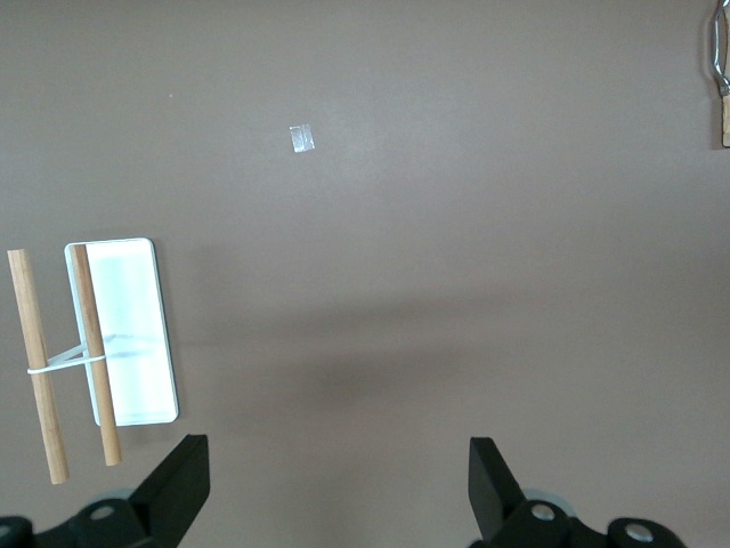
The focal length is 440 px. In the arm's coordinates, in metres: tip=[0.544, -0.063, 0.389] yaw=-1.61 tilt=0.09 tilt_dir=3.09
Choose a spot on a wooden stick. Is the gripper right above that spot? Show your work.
Wooden stick: pixel (24, 282)
Where the gripper would land: (360, 273)
Offset right in the picture ≈ -0.315 m
Offset up in the picture ≈ 0.021 m (as if seen from straight overhead; perspective puts the point's pixel below the landing spot)
Picture right, in the arm's axes = (cos(yaw), sin(yaw)) = (cos(-1.61), sin(-1.61)) = (-0.039, -0.999)
Picture up, in the arm's axes = (-sin(yaw), cos(yaw)) = (0.999, -0.039)
Move = offset right × picture right + offset up × picture up = -0.315 × (-0.039, -0.999) + 0.021 × (0.999, -0.039) = (0.033, 0.314) m
Goal = tip + move = (0.544, -0.063) + (0.033, 0.314) = (0.577, 0.251) m
Distance to move = √(0.033² + 0.314²) = 0.316 m
Lined up (within 0.02 m)? 0.316 ≥ 0.02, so no
